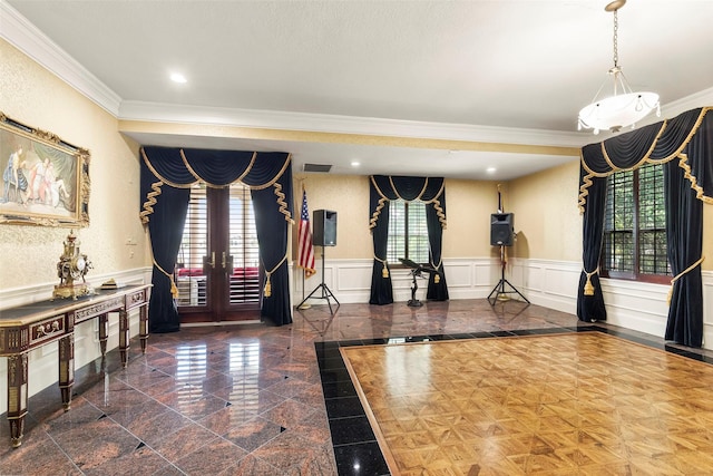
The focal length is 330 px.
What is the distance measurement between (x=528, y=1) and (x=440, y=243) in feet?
15.9

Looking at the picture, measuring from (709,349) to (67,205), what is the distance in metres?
6.80

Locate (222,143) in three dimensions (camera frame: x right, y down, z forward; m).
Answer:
(-1.80, -1.27, 4.43)

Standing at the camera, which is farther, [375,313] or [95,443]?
[375,313]

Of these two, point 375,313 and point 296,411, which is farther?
point 375,313

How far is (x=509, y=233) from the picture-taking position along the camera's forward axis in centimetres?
633

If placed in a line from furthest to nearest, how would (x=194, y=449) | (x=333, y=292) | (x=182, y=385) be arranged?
(x=333, y=292) → (x=182, y=385) → (x=194, y=449)

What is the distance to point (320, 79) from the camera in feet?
11.2

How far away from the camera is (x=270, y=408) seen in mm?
2457

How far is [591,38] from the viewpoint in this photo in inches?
106

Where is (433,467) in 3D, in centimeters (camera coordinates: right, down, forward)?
(42, 125, 179)

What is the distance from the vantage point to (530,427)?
217cm

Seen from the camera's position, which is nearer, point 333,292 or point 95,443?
point 95,443

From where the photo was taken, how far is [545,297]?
6.06m

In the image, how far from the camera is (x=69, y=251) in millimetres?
2789

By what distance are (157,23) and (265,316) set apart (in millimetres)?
3753

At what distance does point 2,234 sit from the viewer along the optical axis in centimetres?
240

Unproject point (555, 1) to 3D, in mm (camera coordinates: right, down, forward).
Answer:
(1387, -1648, 2297)

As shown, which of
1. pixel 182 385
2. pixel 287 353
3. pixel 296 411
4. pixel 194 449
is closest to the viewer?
pixel 194 449

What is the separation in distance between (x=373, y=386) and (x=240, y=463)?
1.26 metres

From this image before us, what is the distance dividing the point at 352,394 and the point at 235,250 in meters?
3.11

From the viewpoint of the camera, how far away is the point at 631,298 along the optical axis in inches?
181

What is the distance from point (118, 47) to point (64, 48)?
476 millimetres
